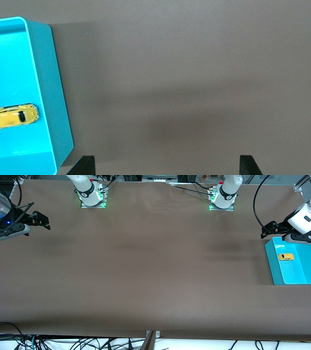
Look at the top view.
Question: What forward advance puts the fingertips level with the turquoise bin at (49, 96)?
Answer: 33.0 cm

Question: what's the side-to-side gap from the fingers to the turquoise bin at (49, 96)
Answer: 26.4 cm to the left

